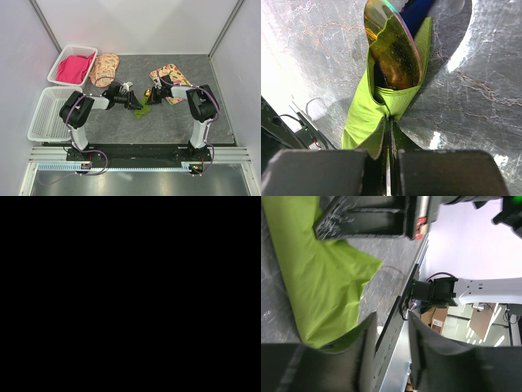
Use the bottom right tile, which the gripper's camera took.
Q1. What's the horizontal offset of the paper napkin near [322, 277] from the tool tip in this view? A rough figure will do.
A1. Left 7 cm.

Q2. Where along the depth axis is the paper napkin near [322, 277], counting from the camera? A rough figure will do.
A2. 16 cm.

